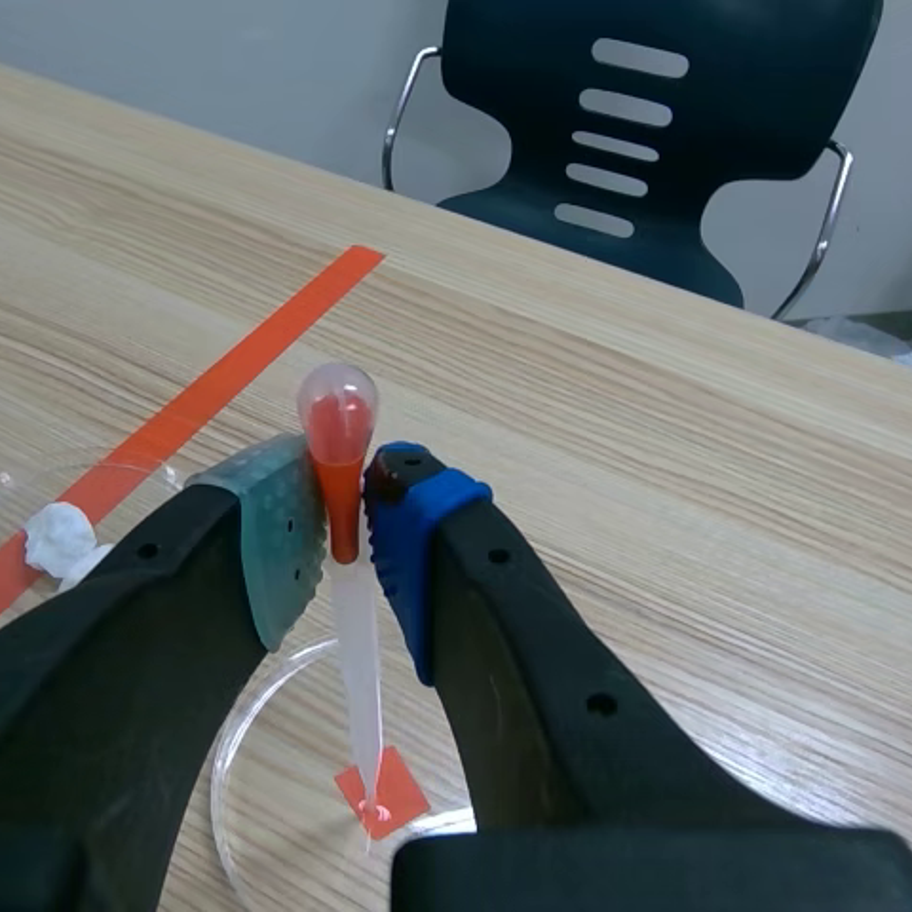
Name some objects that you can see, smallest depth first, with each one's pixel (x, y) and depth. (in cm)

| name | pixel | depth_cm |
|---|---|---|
| clear petri dish | [285, 836] | 19.8 |
| red square piece | [403, 800] | 20.6 |
| white cotton ball | [59, 534] | 24.0 |
| dark blue chair | [624, 120] | 88.7 |

